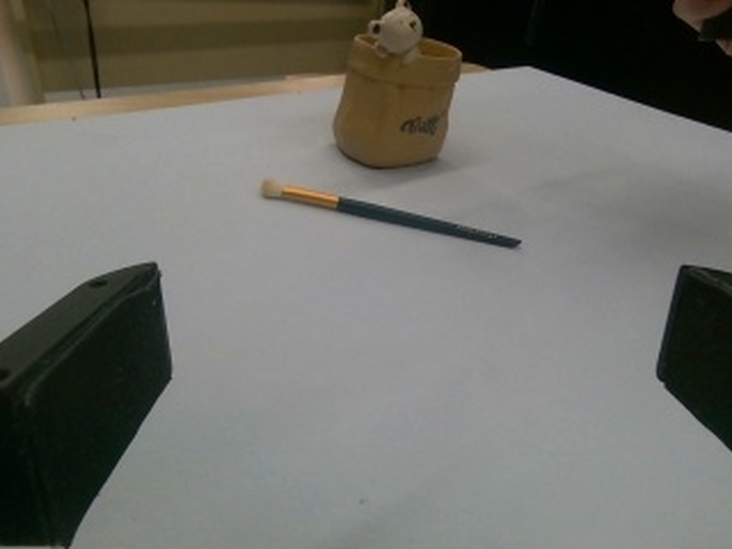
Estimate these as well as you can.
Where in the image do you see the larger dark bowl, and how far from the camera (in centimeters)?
not in the image
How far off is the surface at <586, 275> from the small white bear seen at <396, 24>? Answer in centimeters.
~18.5 centimetres
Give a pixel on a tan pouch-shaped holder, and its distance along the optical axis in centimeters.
<396, 113>, 33.1 centimetres
